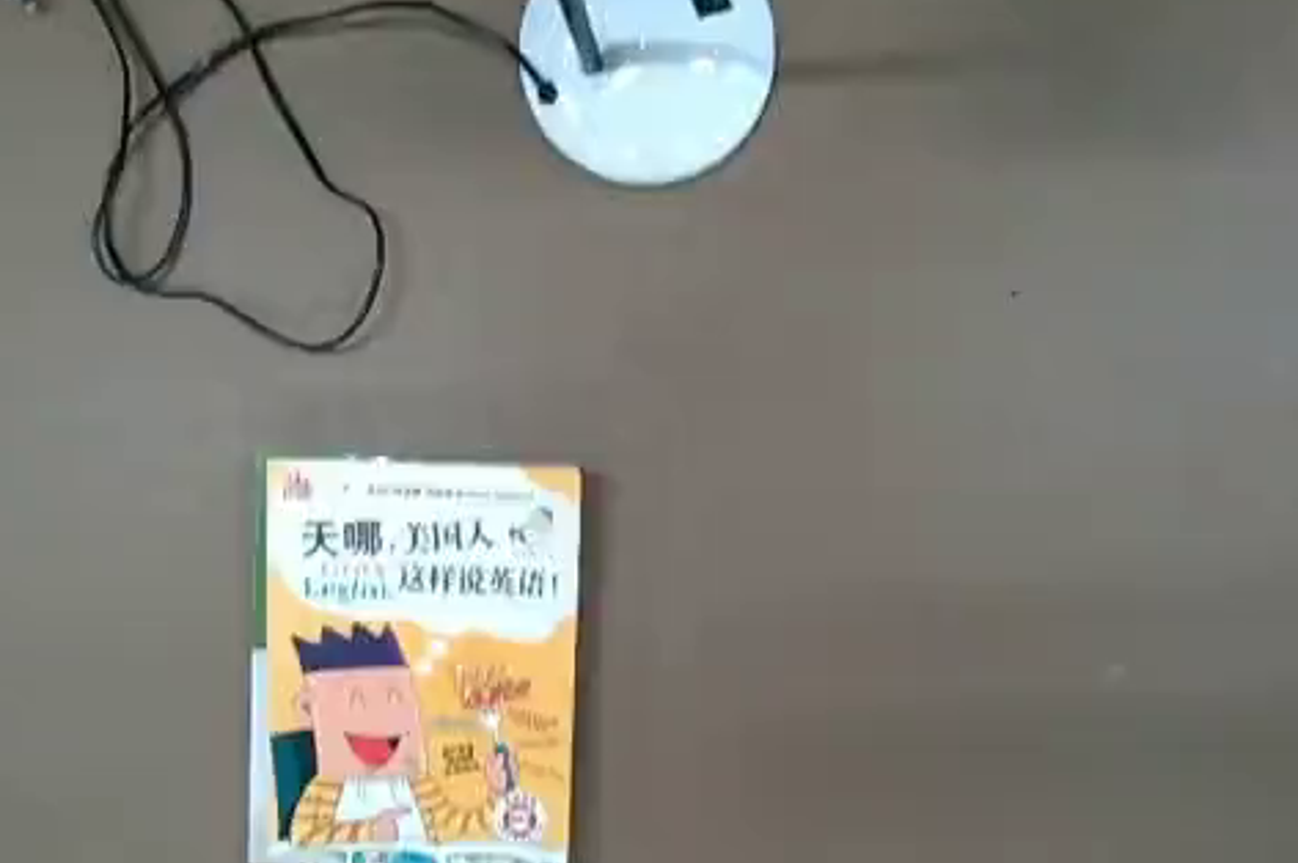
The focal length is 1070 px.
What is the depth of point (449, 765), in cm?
60.9
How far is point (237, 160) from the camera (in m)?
0.605
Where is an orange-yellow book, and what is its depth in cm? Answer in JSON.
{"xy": [419, 669], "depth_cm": 60.3}
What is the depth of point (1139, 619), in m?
0.618
